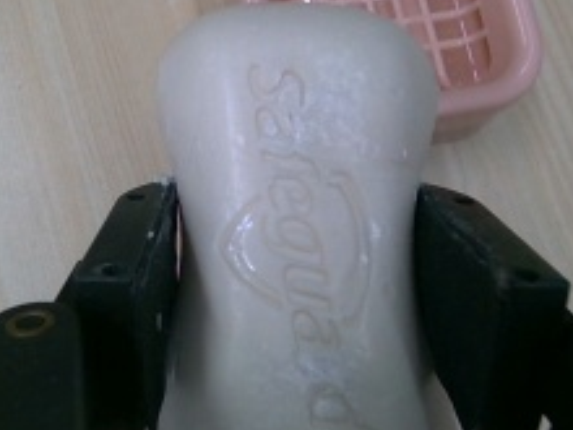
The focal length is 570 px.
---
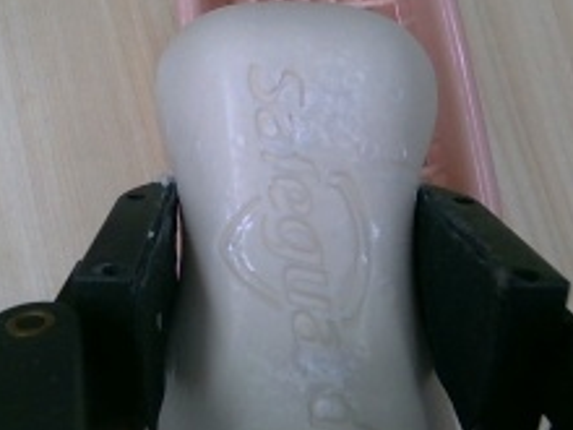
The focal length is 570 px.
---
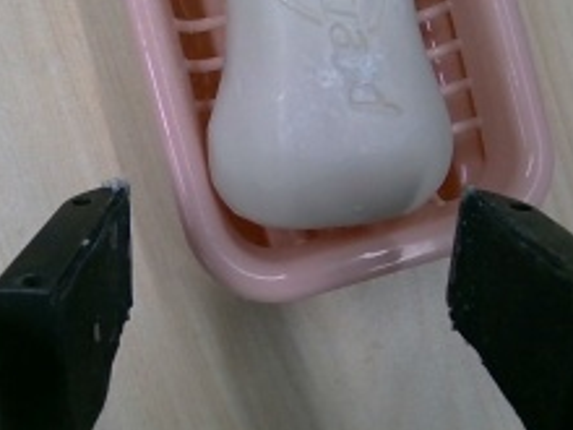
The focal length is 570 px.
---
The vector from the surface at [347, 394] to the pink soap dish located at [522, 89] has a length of 0.090 meters.
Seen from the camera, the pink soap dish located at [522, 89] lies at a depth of 0.131 meters.
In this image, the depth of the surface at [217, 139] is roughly 0.111 meters.
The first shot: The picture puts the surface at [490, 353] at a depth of 0.072 meters.
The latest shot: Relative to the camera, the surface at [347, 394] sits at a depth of 0.159 meters.
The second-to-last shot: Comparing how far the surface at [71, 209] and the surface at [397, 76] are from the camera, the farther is the surface at [71, 209].
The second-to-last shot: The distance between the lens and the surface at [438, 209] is 0.086 meters.
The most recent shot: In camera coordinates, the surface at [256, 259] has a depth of 0.121 meters.
